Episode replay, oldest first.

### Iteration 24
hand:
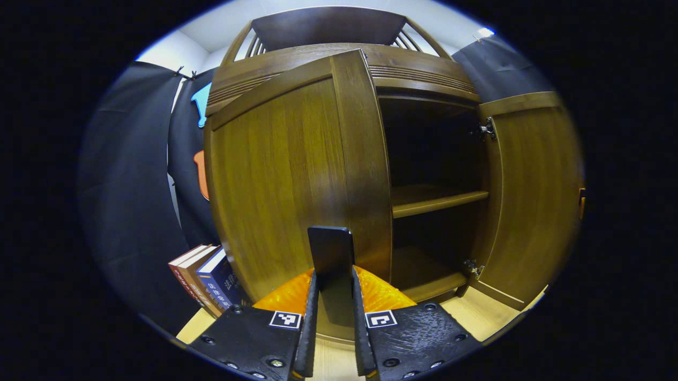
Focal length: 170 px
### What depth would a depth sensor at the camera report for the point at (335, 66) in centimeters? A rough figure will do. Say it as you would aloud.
twelve centimetres

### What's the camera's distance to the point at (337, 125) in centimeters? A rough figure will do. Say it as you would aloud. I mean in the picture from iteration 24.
thirteen centimetres


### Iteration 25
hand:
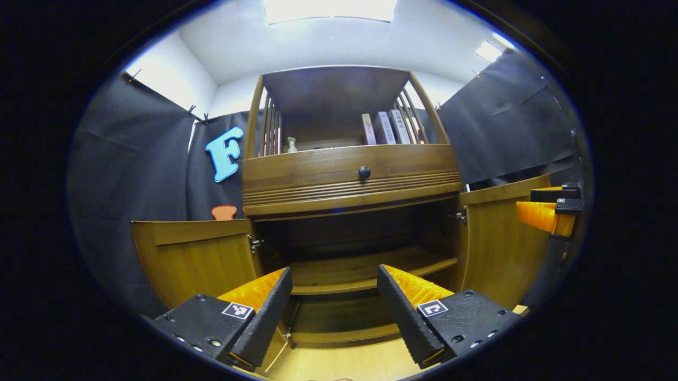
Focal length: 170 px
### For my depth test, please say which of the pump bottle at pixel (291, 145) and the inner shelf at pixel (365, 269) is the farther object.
the pump bottle

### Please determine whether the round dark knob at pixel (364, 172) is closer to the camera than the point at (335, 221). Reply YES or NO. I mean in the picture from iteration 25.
YES

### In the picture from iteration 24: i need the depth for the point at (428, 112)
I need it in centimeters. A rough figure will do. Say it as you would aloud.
thirty centimetres

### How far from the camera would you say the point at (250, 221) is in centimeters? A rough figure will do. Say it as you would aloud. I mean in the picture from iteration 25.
thirty-one centimetres

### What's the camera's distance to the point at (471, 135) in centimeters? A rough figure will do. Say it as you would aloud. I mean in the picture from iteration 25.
eighty-one centimetres

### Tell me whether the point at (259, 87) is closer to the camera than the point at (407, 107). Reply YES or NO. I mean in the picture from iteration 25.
YES

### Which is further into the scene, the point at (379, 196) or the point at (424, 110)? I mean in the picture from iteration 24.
the point at (424, 110)

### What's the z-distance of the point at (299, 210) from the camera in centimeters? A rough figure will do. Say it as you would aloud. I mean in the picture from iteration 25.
thirty-one centimetres

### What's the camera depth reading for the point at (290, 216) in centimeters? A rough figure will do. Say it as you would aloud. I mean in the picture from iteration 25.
thirty-one centimetres

